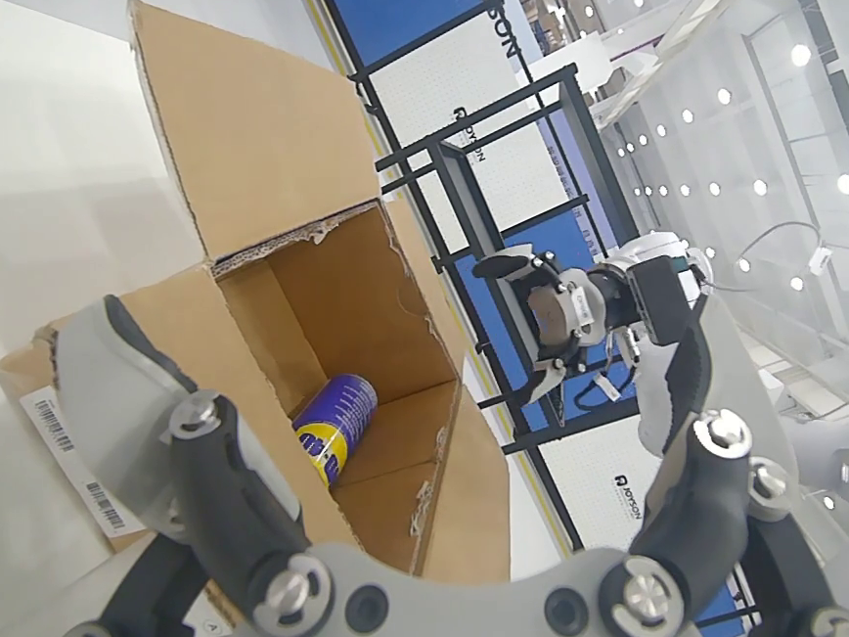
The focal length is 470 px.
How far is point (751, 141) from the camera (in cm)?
528.9
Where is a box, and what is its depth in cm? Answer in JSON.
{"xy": [262, 144], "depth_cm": 27.2}
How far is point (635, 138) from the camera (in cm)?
647.4
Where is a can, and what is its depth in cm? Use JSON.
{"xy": [335, 426], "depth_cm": 43.1}
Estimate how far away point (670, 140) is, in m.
6.339
